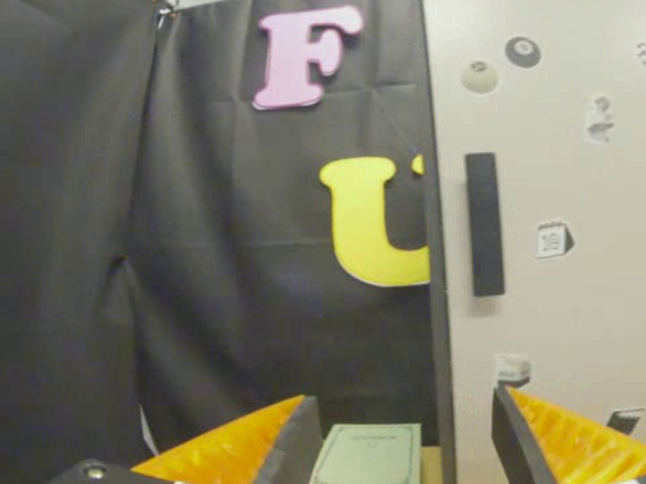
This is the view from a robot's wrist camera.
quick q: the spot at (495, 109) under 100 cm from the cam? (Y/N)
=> Y
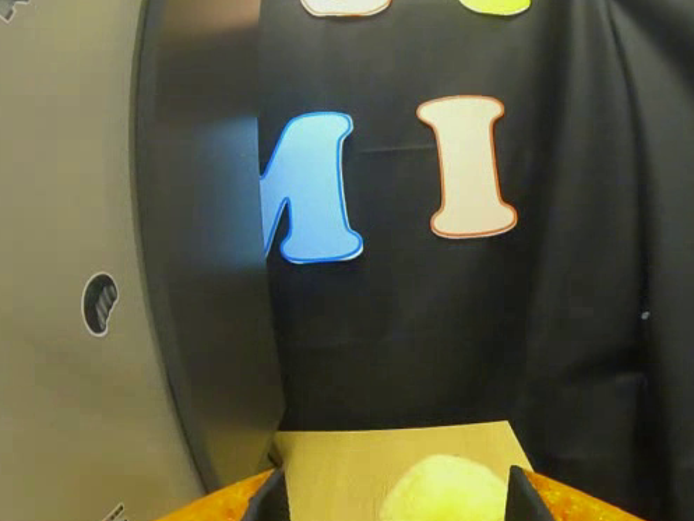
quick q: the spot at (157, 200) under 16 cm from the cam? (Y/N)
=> N
